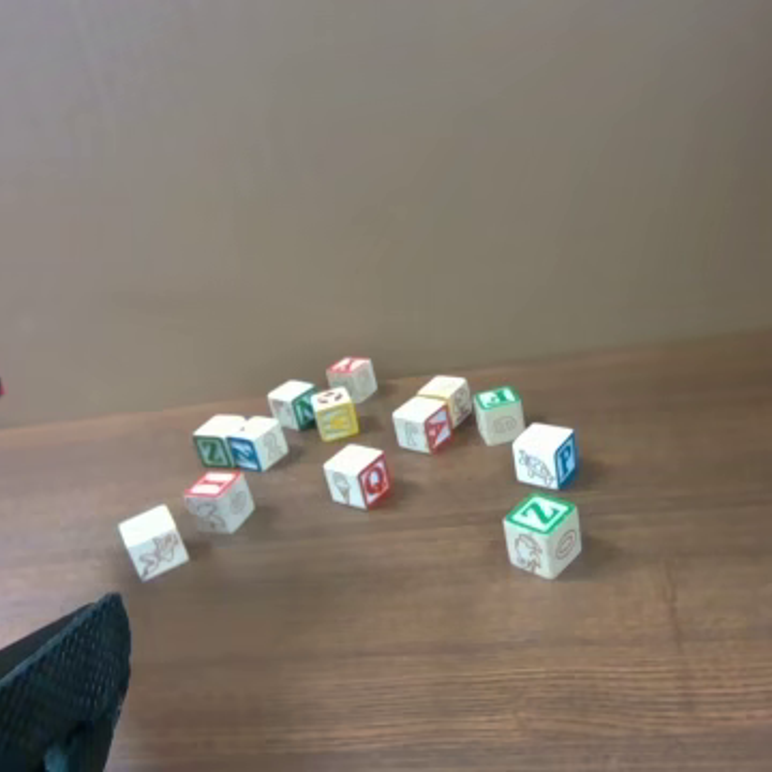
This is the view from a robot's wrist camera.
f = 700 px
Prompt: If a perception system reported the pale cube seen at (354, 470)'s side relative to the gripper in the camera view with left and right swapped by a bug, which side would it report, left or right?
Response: right

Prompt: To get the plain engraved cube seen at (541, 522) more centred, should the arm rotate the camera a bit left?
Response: no

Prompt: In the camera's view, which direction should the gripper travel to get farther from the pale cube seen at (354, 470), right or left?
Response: right

